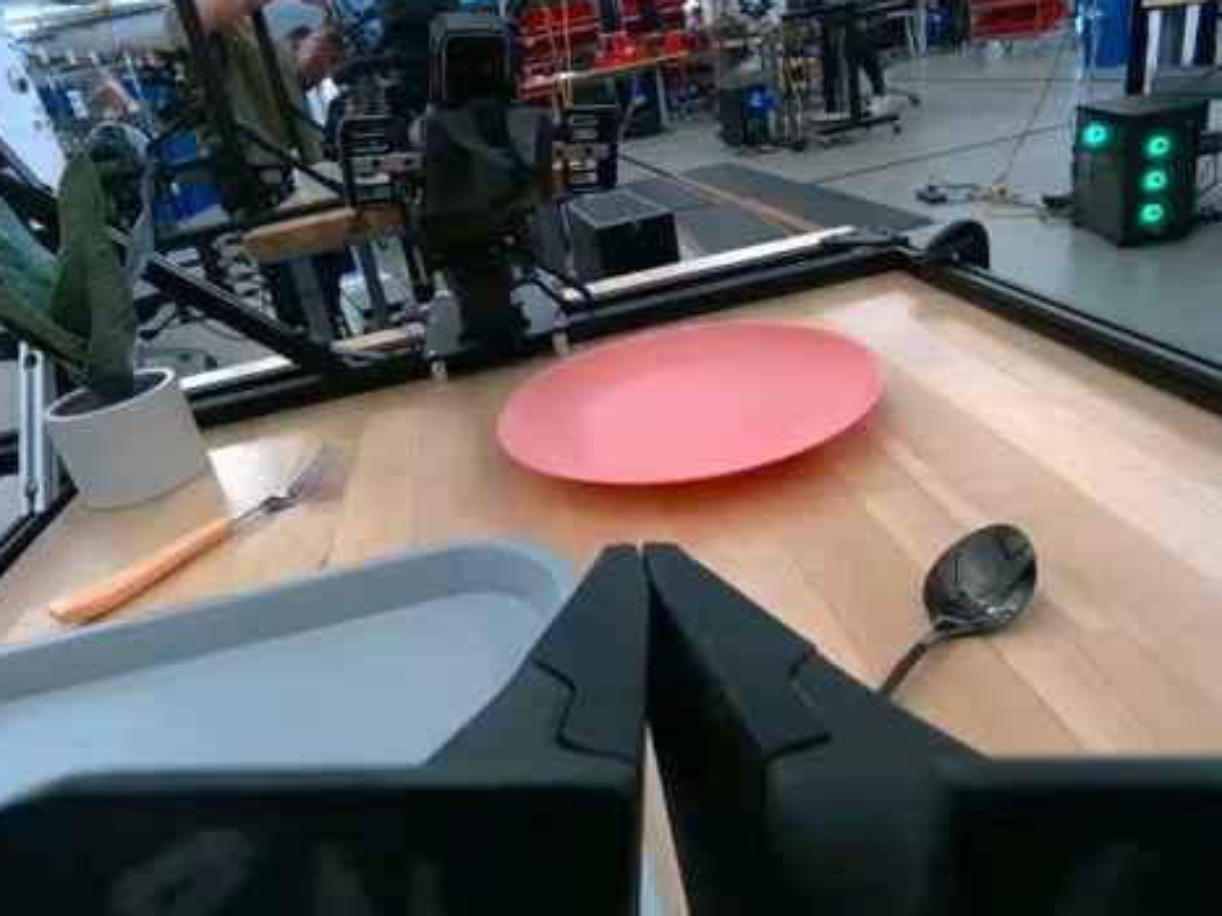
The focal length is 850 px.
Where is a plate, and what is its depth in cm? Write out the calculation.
Position in the image: (705, 401)
Endpoints: (498, 430), (884, 375)
Apparent size = sqrt((884 - 498)^2 + (430 - 375)^2) = 390 px
True size ≈ 25.0 cm
Distance from the camera = focal length * true size / apparent size = 850 * 25.0 / 390 = 54.5 cm
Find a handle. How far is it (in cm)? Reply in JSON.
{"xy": [111, 592], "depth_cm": 48.7}
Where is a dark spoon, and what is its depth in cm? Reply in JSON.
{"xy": [982, 577], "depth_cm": 34.5}
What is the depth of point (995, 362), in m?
0.552
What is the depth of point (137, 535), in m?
0.570
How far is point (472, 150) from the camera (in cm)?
52.8
